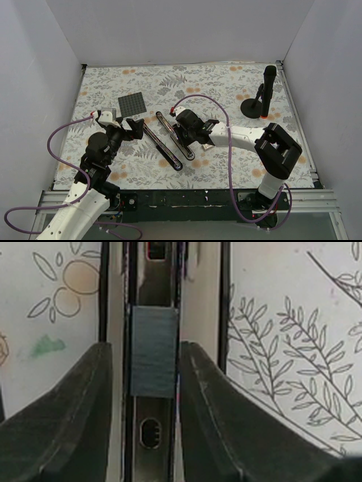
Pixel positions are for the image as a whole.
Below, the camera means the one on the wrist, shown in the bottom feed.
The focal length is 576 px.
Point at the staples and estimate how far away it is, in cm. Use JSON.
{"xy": [153, 353], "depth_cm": 15.5}
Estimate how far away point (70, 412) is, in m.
0.096
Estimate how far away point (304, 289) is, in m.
0.176
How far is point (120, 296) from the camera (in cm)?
16.9
